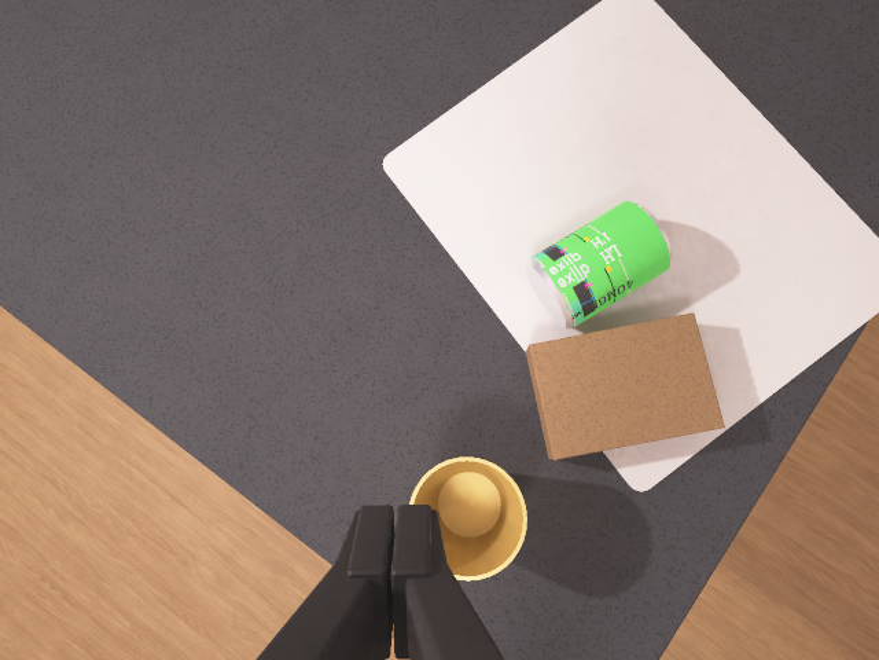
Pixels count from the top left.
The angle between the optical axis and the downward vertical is 11°.
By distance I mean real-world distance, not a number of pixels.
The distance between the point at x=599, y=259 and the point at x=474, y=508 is 9.8 inches.
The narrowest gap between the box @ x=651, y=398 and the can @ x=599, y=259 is 0.3 inches.
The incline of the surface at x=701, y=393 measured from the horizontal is 0°.
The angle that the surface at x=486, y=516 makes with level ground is 0°.
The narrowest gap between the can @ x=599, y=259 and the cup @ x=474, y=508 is 5.5 inches.
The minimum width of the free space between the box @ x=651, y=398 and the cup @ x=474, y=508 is 1.8 inches.
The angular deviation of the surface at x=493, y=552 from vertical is 8°.
